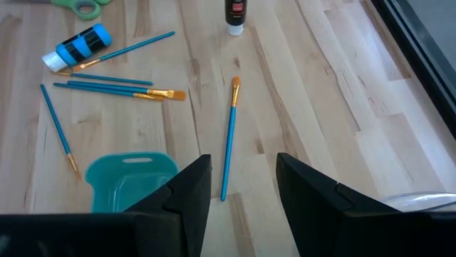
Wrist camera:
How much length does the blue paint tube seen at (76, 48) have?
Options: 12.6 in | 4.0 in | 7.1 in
4.0 in
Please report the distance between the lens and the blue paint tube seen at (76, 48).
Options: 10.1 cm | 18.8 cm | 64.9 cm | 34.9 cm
34.9 cm
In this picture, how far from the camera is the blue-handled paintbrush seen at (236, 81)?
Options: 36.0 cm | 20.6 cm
36.0 cm
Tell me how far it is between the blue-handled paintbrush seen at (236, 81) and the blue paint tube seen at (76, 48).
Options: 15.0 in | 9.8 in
9.8 in
